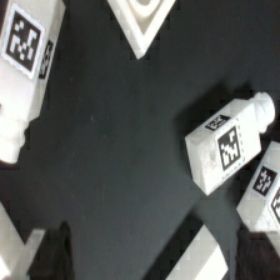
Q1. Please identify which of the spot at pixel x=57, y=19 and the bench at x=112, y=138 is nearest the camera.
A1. the spot at pixel x=57, y=19

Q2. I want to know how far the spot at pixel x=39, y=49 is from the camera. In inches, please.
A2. 6.0 inches

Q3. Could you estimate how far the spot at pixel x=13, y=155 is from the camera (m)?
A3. 0.162 metres

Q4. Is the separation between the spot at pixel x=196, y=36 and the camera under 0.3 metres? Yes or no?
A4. yes

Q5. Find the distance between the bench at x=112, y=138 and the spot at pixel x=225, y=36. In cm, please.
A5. 13.5 centimetres

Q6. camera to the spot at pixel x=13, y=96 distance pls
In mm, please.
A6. 152 millimetres

